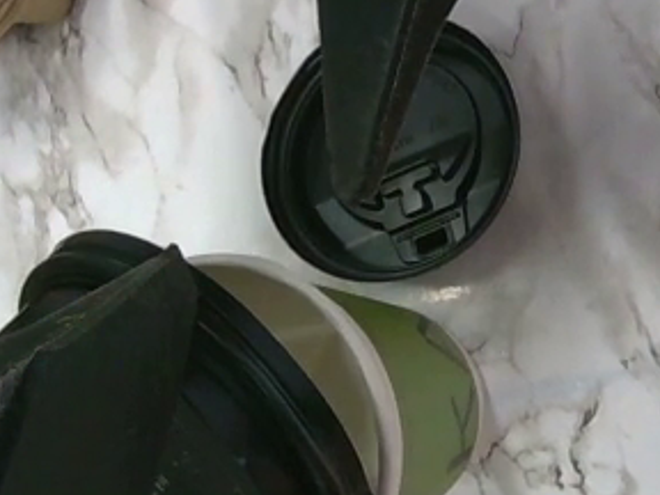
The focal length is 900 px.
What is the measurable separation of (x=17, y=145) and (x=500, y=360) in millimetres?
224

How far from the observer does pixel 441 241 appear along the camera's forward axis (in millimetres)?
299

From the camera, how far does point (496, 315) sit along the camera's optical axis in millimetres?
294

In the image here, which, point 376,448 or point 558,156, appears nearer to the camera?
point 376,448

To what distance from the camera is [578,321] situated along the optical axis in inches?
11.08

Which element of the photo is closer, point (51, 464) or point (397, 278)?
point (51, 464)

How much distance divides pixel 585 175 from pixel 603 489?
9.8 cm

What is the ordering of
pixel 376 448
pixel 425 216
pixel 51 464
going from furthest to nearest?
pixel 425 216 → pixel 376 448 → pixel 51 464

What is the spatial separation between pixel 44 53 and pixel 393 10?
267 millimetres

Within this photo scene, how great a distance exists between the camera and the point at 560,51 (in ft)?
0.953

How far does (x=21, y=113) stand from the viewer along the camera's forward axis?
0.394 meters

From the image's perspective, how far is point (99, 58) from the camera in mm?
379

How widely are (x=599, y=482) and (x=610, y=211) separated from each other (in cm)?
8.4

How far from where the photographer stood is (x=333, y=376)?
0.182m

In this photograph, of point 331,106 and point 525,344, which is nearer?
point 331,106

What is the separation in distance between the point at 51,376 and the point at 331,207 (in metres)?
0.214

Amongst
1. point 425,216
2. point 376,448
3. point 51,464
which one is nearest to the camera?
point 51,464

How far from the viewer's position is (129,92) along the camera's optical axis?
370 mm

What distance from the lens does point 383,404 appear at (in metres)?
0.194

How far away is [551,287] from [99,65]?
0.207 metres

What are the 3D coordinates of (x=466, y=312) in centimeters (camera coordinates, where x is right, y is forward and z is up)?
(4.6, 29.9, -2.2)

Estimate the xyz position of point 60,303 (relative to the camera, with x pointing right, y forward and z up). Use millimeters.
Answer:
(-50, 183, -10)

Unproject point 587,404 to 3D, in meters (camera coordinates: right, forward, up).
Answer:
(0.081, 0.278, -0.049)
